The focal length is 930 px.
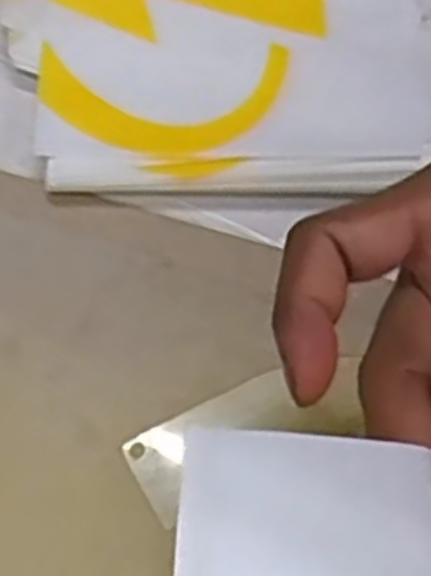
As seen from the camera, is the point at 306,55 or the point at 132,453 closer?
the point at 132,453

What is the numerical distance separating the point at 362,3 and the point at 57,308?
0.216 meters

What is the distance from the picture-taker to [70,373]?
400 millimetres

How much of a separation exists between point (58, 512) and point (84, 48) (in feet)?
0.706

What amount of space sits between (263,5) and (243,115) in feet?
0.214

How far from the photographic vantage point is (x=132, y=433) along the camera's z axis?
1.282 feet

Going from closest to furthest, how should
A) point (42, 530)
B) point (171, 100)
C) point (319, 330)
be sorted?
point (319, 330), point (42, 530), point (171, 100)

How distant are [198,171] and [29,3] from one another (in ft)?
0.397

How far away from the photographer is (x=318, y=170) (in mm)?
421

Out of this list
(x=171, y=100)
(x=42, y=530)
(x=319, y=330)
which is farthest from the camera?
(x=171, y=100)

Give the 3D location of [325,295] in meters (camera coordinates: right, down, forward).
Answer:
(0.027, 0.002, 0.230)

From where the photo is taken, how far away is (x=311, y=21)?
45.7cm

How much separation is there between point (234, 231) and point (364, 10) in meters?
0.134

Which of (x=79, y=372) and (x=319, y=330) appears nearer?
(x=319, y=330)

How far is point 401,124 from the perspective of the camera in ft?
1.437

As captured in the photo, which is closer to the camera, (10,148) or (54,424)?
(54,424)

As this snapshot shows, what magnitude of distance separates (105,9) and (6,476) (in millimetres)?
227

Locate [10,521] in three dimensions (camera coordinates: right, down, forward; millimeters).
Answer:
(-84, 96, 373)

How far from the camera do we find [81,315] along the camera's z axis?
409 mm

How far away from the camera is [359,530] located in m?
0.212

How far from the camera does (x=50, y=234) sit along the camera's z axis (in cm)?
41.9

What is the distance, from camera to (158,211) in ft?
1.409

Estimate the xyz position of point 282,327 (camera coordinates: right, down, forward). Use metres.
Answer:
(0.016, 0.010, 0.227)
